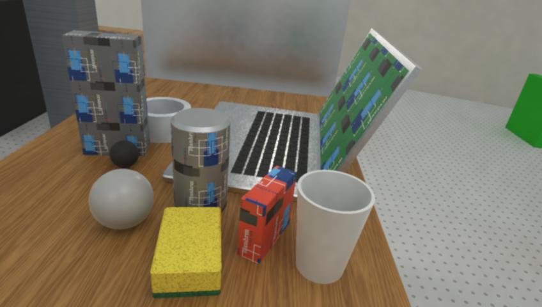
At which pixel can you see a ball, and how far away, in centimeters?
(121, 199), 34.9 centimeters

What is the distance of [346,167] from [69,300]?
1.058ft

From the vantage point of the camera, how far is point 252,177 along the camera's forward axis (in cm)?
48.7

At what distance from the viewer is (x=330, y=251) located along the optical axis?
315 millimetres

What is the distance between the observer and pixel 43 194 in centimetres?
42.6

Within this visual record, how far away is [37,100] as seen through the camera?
2.072m

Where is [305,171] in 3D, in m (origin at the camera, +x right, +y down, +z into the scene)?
(0.052, 0.027, 0.516)

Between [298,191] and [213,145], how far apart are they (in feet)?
0.366

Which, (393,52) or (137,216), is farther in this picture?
(393,52)

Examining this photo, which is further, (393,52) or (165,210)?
(393,52)

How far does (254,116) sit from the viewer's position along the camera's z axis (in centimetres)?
69.9

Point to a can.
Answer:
(200, 158)

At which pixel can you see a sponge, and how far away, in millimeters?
(188, 253), 316 millimeters

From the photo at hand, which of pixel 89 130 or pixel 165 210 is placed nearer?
pixel 165 210

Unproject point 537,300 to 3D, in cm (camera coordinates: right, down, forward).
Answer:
(92.0, 50.8, 117.3)

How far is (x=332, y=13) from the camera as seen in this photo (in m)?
0.906

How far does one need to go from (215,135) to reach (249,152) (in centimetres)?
19.2

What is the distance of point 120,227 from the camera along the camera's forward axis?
0.363 m

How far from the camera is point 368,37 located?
64.3 centimetres

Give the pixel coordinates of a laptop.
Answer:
(322, 131)

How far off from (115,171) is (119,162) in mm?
119
